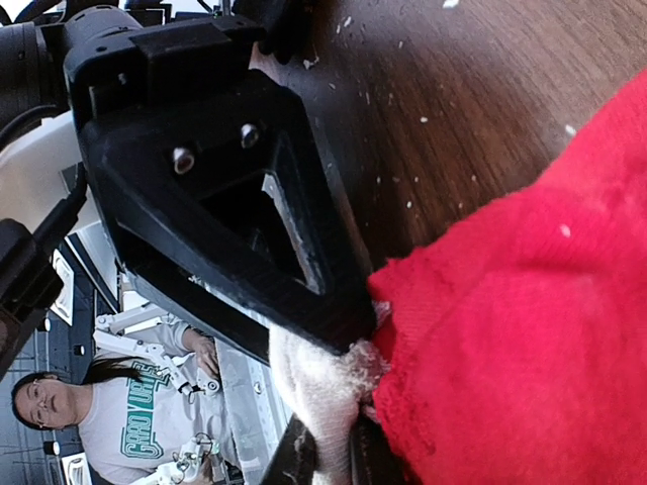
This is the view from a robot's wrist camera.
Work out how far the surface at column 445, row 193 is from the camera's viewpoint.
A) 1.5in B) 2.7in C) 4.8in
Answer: B
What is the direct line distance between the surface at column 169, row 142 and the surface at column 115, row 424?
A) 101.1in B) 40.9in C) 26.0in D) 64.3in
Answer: B
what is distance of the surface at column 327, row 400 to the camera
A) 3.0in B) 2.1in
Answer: A
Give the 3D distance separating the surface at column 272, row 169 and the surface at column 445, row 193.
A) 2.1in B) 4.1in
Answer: A
